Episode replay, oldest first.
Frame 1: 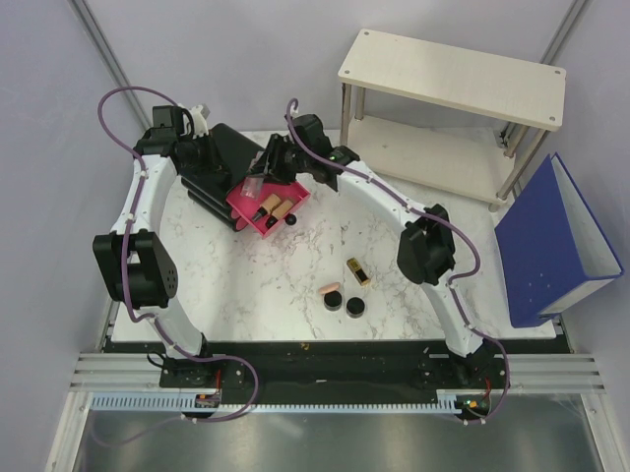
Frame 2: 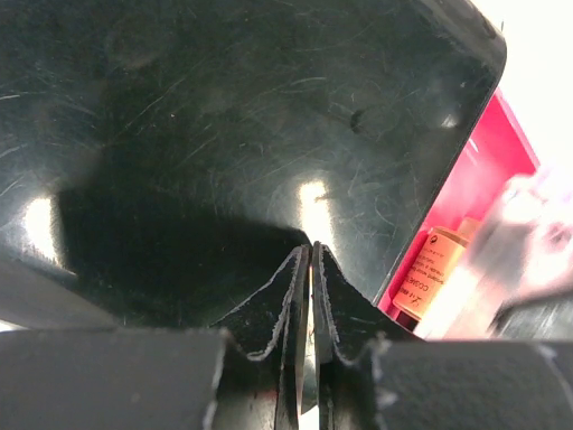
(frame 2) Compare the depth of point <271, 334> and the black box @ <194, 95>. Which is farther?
the black box @ <194, 95>

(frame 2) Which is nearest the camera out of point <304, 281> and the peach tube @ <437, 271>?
point <304, 281>

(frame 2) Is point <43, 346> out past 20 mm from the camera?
yes

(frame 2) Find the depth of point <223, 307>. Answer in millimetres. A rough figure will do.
about 155 mm

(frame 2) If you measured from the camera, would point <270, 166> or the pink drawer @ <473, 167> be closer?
point <270, 166>

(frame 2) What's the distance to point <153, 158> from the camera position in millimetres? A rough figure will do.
about 139 mm

